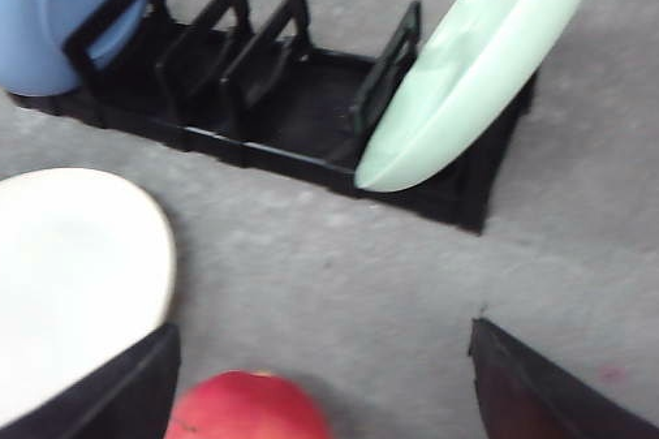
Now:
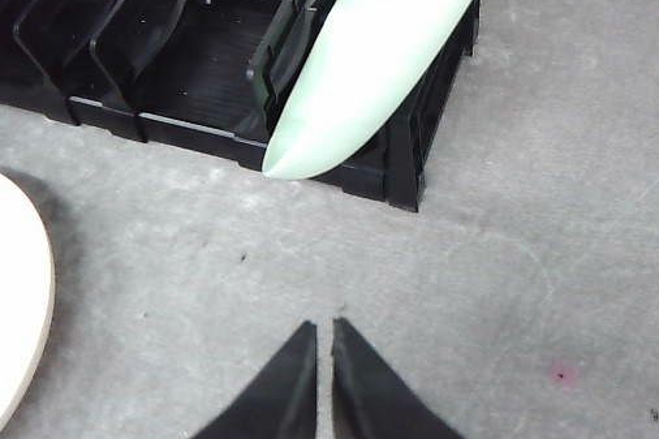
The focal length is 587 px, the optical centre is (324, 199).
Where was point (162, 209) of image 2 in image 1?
[258, 222]
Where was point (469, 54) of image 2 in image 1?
[526, 112]
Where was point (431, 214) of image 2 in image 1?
[494, 238]
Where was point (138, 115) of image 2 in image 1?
[244, 144]
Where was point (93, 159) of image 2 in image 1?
[199, 179]
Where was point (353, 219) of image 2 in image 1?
[425, 239]
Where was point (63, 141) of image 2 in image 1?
[174, 163]
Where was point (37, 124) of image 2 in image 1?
[152, 149]
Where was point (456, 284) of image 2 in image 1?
[516, 296]
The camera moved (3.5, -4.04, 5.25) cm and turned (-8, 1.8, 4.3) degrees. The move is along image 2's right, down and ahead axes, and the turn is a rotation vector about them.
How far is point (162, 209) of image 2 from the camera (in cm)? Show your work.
In image 1: (258, 222)
Lens distortion: small
Corrected for the turn = (258, 222) rotated by (8, -1.8, -4.3) degrees = (238, 145)
Parallax in x = 238 − 162 = 76 px
Pixels from centre = 238 − 324 = -86 px
Depth = (focal length × move right − pixels from centre × move ahead) / parallax = (587 × 3.5 − (-86) × 5.25) / 76 = (2054.5 − (-451.5)) / 76 = 2506 / 76 = 33.0 cm
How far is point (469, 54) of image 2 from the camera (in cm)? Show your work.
In image 1: (526, 112)
Lens distortion: small
Corrected for the turn = (526, 112) rotated by (8, -1.8, -4.3) degrees = (502, 13)
Parallax in y = 13 − 54 = -41 px
Pixels from centre = 13 − 199 = -186 px
Depth = (focal length × move down − pixels from centre × move ahead) / parallax = (587 × (-4.04) − (-186) × 5.25) / (-41) = (-2371.48 − (-976.5)) / (-41) = -1394.98 / (-41) = 34.0 cm
